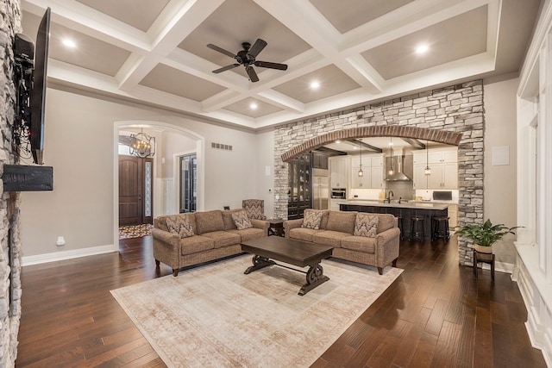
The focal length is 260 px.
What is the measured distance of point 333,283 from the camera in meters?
3.57

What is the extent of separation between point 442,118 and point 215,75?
13.6ft

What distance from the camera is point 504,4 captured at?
99.3 inches

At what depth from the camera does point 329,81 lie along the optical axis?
5004 mm

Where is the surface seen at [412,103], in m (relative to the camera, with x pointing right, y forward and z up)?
(2.66, 4.97, 1.56)

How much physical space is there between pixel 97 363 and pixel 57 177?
13.1 feet

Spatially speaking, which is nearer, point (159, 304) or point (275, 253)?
point (159, 304)

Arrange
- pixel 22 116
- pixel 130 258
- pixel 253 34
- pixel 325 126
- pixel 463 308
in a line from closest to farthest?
pixel 22 116 < pixel 463 308 < pixel 253 34 < pixel 130 258 < pixel 325 126

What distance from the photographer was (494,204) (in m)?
4.18

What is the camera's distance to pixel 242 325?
2537 millimetres

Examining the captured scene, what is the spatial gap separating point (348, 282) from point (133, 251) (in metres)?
4.30

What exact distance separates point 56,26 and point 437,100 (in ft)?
19.8

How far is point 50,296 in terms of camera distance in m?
3.19

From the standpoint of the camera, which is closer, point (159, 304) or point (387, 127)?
point (159, 304)

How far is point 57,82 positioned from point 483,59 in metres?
7.06

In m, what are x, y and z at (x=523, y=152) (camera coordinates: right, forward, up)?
(3.52, 3.64, 0.45)

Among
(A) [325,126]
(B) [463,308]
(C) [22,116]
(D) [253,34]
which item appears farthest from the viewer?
(A) [325,126]

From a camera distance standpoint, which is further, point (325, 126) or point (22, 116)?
point (325, 126)

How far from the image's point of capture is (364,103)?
5500mm

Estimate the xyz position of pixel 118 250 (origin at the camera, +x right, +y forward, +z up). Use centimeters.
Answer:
(-326, 529, -138)

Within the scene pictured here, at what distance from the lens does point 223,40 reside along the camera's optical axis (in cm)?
363

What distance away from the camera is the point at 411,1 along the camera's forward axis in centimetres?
289

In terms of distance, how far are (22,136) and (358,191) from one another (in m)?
9.95
